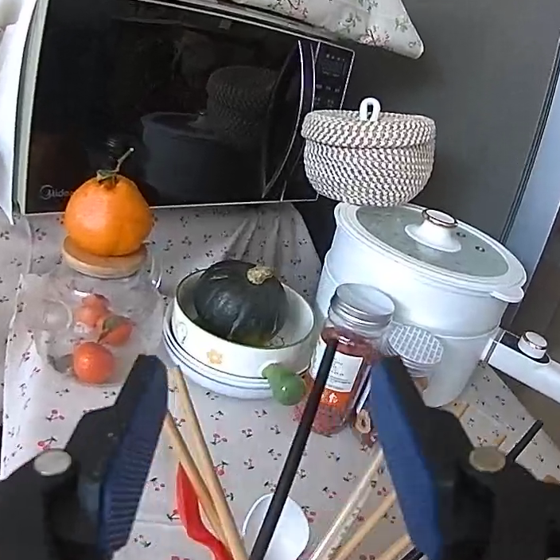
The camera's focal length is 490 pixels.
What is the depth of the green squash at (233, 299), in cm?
50.0
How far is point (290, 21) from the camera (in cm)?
58.5
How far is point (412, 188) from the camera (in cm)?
55.8
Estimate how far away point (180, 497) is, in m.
0.205
